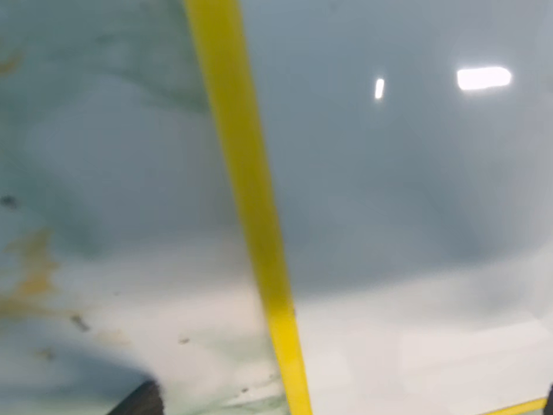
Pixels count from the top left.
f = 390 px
Estimate the extra distance from the camera to the spot at pixel [56, 343] compared with the spot at pixel [451, 124]. Use a full sentence. -> The distance from the camera to the spot at pixel [56, 343] minus the distance to the spot at pixel [451, 124] comes out to 2.7 centimeters.
From the camera, how far is the spot at pixel [331, 166]? Use a full sentence. -> The camera is separated from the spot at pixel [331, 166] by 6.6 centimeters.
Distance of the spot at pixel [84, 348] from the lens? Use a full sentence. -> The z-distance from the camera to the spot at pixel [84, 348] is 9.1 centimeters.
Where along the depth axis is the spot at pixel [540, 260], counting from the camera? Use a full sentence. -> The estimated depth of the spot at pixel [540, 260] from the camera is 8.9 centimeters.
